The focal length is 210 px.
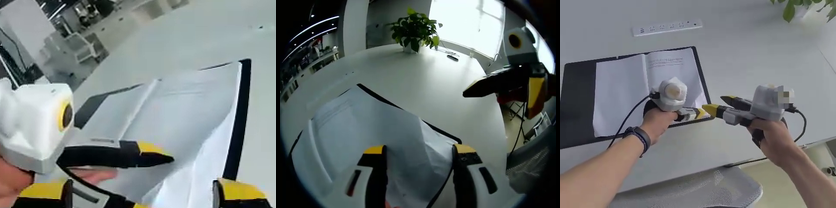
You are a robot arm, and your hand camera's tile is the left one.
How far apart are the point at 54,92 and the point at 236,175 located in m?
0.198

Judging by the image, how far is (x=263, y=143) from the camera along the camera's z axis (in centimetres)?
20.3

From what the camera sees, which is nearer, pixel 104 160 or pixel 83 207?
pixel 83 207

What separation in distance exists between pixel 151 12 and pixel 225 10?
98.04 inches

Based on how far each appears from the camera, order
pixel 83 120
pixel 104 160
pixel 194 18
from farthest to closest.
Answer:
pixel 194 18 > pixel 83 120 > pixel 104 160

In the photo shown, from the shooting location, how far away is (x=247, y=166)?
19.6 cm

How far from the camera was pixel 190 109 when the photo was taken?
32.0cm

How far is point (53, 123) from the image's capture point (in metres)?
0.158

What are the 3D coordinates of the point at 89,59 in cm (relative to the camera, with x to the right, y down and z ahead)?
(-80.6, -74.3, 338.9)

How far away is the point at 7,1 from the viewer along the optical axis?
12.750 ft

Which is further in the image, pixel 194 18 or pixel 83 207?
pixel 194 18

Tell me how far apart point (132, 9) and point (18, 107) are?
279.8 centimetres

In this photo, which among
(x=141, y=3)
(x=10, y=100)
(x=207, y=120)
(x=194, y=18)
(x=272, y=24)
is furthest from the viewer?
(x=141, y=3)

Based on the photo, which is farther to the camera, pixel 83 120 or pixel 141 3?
pixel 141 3

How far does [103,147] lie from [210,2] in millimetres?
812

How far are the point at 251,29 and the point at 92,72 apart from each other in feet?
2.226

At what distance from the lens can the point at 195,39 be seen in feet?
1.818

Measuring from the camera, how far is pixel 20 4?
3.958 meters

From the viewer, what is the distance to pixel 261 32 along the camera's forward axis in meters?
0.380

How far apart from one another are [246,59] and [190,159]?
0.741ft

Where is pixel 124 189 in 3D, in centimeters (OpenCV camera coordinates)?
(-1.7, 11.1, 25.7)

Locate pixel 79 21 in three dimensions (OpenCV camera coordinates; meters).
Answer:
(-1.418, -1.993, 4.688)

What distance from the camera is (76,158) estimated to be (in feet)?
0.722
